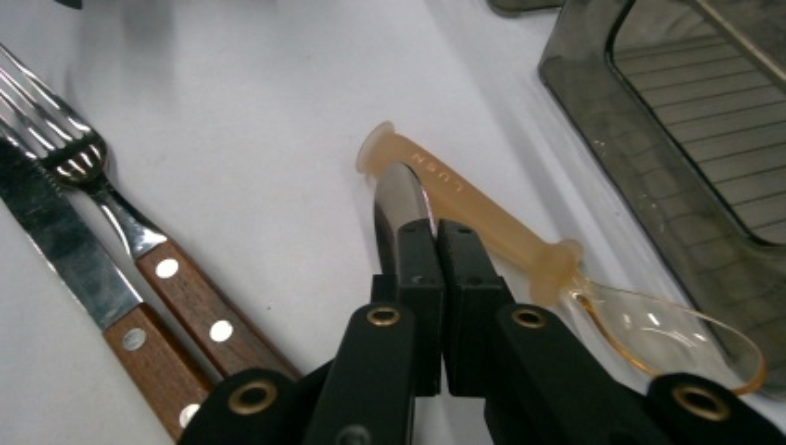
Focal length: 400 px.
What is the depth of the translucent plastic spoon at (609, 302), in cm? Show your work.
Actual size ≈ 13.7 cm
Edge pixels: (360, 154), (753, 388)
Size in pixels = √((753 − 360)² + (388 − 154)²) = 457 px
Depth = focal length × actual size / size in pixels = 400 × 13.7 / 457 = 12.0 cm
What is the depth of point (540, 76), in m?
0.180
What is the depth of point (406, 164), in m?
0.122
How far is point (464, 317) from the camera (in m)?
0.073
